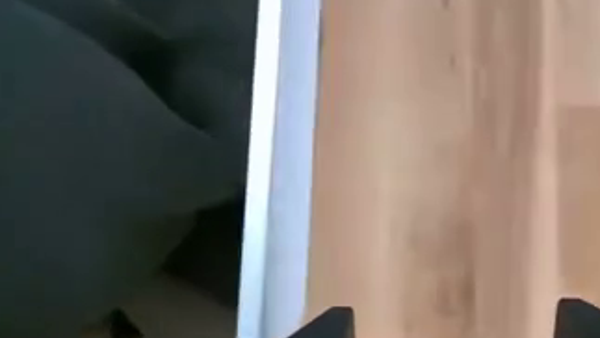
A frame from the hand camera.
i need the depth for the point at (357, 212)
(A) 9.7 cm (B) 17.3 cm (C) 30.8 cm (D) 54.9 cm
C
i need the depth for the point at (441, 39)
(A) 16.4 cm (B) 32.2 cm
B
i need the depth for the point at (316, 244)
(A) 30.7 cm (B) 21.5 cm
A
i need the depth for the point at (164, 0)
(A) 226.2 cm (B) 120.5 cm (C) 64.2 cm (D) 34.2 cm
D
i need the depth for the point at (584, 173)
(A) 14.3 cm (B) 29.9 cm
B
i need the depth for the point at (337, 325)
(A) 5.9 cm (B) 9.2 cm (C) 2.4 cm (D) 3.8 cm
B
